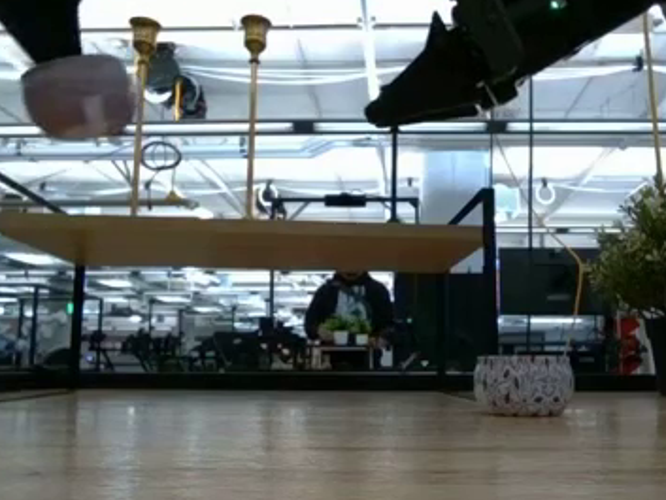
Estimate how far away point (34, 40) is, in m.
0.368
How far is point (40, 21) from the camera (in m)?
0.368
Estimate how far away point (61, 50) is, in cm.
37.8
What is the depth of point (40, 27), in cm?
36.9
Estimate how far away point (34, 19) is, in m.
0.366
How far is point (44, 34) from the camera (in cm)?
37.1
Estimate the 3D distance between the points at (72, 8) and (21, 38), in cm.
3.4
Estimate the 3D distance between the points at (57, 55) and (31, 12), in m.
0.026
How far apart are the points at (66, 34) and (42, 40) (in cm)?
1.4
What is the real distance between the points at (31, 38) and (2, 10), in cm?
2.0
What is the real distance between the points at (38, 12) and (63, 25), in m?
0.014
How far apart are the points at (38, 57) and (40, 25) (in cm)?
1.8
